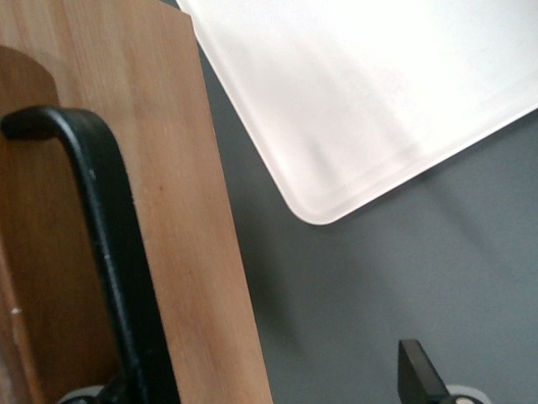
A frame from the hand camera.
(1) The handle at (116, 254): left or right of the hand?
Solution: left
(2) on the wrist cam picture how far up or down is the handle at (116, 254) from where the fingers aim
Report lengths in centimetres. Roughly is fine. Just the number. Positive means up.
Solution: +5
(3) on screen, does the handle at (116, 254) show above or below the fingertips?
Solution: above
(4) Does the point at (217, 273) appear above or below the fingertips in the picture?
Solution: above
